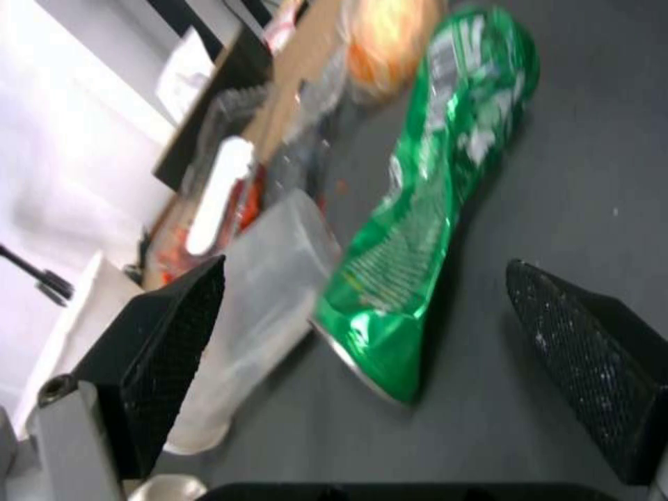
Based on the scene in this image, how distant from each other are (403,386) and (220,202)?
294 millimetres

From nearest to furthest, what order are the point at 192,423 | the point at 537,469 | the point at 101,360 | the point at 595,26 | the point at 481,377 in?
the point at 101,360
the point at 537,469
the point at 481,377
the point at 595,26
the point at 192,423

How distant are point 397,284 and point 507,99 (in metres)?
0.077

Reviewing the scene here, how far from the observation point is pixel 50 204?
696 millimetres

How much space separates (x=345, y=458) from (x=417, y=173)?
0.377 ft

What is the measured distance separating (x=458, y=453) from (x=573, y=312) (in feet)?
0.231

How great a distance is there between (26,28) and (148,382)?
0.698 meters

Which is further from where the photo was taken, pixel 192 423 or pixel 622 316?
pixel 192 423

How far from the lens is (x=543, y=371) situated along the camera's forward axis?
126 mm

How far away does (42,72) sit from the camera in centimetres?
56.3

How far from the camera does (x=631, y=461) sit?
2.79 inches

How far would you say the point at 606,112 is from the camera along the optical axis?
0.474 ft

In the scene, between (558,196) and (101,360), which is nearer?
(101,360)

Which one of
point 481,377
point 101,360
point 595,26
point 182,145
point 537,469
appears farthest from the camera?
point 182,145

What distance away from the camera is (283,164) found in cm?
37.6

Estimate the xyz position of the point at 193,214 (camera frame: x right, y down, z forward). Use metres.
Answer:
(-0.162, -0.030, 0.382)

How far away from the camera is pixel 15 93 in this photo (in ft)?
1.887

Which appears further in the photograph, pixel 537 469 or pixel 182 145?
pixel 182 145

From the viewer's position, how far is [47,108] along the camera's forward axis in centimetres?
59.6

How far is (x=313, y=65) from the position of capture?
1.453ft

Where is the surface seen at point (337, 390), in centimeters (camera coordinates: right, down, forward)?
(0.1, 6.0, 19.4)

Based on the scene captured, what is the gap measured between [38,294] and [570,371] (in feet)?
3.520

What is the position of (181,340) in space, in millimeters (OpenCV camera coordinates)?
(-41, 18, 90)
